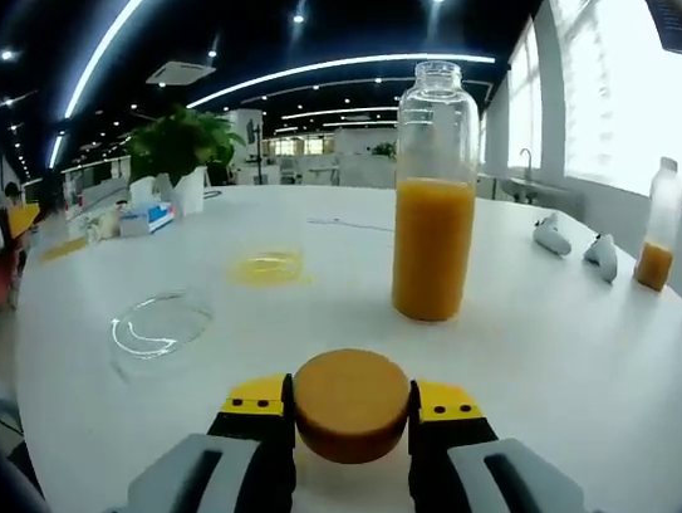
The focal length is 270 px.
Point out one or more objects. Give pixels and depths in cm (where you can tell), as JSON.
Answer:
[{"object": "round orange bottle cap", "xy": [349, 408], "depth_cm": 8.3}, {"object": "tissue box", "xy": [146, 216], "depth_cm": 47.5}, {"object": "potted plant", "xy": [184, 147], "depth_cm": 55.5}, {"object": "white table", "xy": [535, 355], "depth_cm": 15.8}, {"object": "smaller bottle", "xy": [657, 242]}, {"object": "uncapped glass bottle", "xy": [432, 235]}]

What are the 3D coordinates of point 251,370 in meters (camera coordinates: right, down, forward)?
(-0.063, 0.079, 0.166)

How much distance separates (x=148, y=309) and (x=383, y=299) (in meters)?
0.248

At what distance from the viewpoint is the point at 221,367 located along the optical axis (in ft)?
0.541

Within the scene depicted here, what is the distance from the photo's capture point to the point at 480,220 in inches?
21.69

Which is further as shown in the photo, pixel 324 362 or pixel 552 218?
pixel 552 218

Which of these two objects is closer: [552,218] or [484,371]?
[484,371]

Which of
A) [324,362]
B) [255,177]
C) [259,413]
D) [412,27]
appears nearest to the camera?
[259,413]

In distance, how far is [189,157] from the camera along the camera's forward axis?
57.4 centimetres

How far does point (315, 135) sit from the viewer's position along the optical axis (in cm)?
467.3

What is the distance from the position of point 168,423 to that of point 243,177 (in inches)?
170.34

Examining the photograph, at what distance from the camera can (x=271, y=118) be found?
4821 millimetres

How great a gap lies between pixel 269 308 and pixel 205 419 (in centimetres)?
13.0

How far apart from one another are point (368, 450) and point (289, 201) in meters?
0.749

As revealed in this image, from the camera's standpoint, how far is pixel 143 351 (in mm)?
167

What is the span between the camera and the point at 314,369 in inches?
3.93

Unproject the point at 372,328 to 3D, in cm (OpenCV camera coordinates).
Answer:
(2.5, 6.0, 21.3)

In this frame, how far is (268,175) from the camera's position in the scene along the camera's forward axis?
446.1cm
